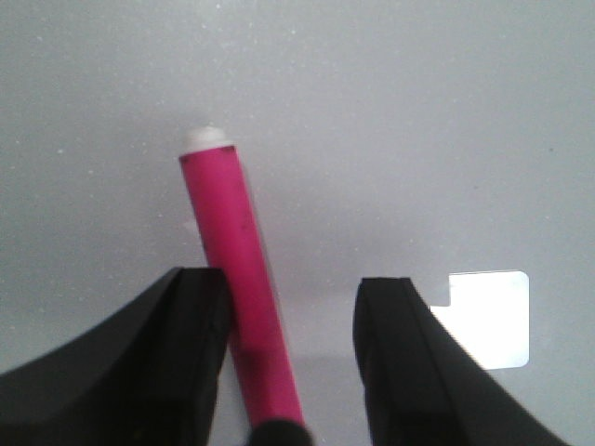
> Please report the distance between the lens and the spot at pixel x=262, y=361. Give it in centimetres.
approx. 12.5cm
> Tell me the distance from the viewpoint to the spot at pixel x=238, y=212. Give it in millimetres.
approx. 120mm
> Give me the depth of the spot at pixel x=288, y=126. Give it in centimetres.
approx. 13.4cm
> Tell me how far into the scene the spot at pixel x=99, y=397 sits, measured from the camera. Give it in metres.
approx. 0.067m
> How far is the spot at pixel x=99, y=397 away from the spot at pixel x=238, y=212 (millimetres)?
approx. 60mm
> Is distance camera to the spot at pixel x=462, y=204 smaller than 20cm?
yes
